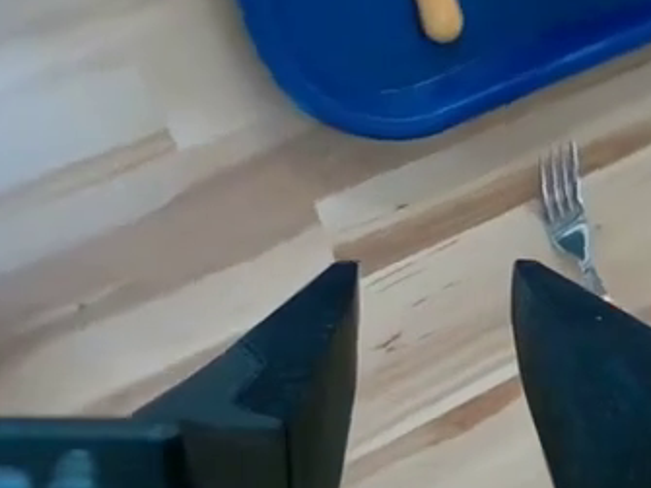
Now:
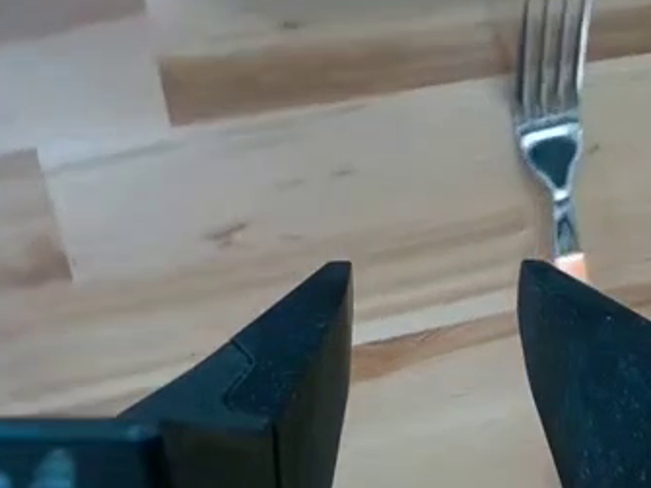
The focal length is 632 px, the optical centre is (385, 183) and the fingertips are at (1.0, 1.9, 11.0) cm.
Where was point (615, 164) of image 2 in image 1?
[613, 234]
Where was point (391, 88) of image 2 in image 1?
[468, 226]
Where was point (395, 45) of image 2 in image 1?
[466, 200]
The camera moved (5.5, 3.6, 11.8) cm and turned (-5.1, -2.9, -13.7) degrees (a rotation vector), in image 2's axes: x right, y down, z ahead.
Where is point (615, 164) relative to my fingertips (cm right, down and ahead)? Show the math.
Same point in image 1: (613, 234)
Lens distortion: small
Without the rotation = (613, 234) rotated by (5.1, 2.9, 13.7) degrees = (636, 236)
Parallax in y = 236 - 164 = 72 px
Pixels from centre = 236 - 183 = 53 px
Depth = (focal length × move down - pixels from centre × move ahead) / parallax = (632 × 3.6 - 53 × 11.8) / 72 = (2275.2 - 625.4) / 72 = 1649.8 / 72 = 22.9 cm
Right of the camera = (x - centre x) × depth / focal length = (615 - 385) × 22.9 / 632 = 8.3 cm
Down from the camera = (y - centre y) × depth / focal length = (164 - 183) × 22.9 / 632 = -0.7 cm
Offset = (right, down, depth) - fingertips = (8.3, -0.7, 22.9) - (1.0, 1.9, 11.0) = (7.3, -2.6, 11.9) cm
Would the fingertips close on that exact spot? no
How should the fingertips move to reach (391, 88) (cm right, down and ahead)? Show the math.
Same point in image 1: (468, 226)
Lens distortion: small
Without the rotation = (468, 226) rotated by (5.1, 2.9, 13.7) degrees = (494, 193)
Parallax in y = 193 - 88 = 105 px
Pixels from centre = 193 - 183 = 10 px
Depth = (focal length × move down - pixels from centre × move ahead) / parallax = (632 × 3.6 - 10 × 11.8) / 105 = (2275.2 - 118) / 105 = 2157.2 / 105 = 20.5 cm
Right of the camera = (x - centre x) × depth / focal length = (391 - 385) × 20.5 / 632 = 0.2 cm
Down from the camera = (y - centre y) × depth / focal length = (88 - 183) × 20.5 / 632 = -3.1 cm
Offset = (right, down, depth) - fingertips = (0.2, -3.1, 20.5) - (1.0, 1.9, 11.0) = (-0.8, -5.0, 9.5) cm
Would the fingertips close on that exact spot? no
